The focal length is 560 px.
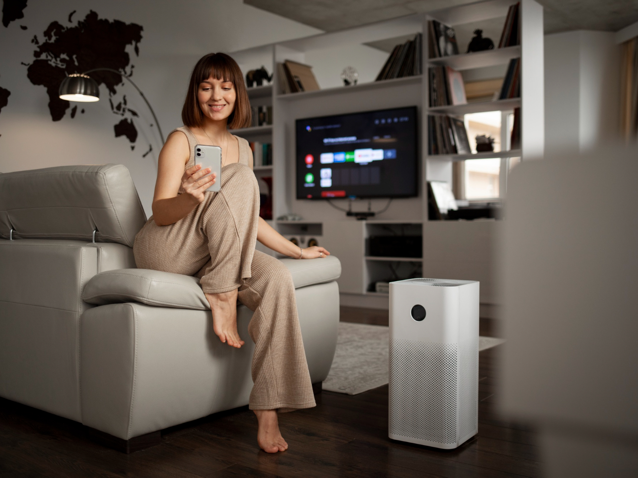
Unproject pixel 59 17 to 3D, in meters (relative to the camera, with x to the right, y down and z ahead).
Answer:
(-2.02, -1.73, 4.43)

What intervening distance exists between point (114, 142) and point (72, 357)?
3566 mm

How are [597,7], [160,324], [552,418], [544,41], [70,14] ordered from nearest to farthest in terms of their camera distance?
1. [552,418]
2. [160,324]
3. [70,14]
4. [597,7]
5. [544,41]

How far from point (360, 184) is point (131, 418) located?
344 centimetres

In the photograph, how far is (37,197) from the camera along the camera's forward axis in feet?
6.00

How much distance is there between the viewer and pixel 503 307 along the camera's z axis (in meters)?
0.34

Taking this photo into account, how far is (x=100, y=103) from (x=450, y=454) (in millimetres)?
4238

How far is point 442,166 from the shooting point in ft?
14.5

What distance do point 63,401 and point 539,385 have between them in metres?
1.65

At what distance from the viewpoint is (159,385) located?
155cm

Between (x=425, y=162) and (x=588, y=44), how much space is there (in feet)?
11.0

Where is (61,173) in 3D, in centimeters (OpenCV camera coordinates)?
(-78, -20, 172)

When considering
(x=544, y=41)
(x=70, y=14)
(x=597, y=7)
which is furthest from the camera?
(x=544, y=41)

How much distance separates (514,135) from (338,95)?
5.42 feet

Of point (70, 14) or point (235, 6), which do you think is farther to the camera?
point (235, 6)

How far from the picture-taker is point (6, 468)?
4.61ft

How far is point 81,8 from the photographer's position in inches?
180

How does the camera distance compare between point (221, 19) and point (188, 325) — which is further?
point (221, 19)

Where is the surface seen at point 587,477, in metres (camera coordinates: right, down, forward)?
(0.16, 0.15, 0.34)

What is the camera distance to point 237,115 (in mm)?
1951

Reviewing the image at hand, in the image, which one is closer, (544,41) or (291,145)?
(291,145)

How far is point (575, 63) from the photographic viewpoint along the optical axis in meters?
6.17

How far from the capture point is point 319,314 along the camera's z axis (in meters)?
2.07
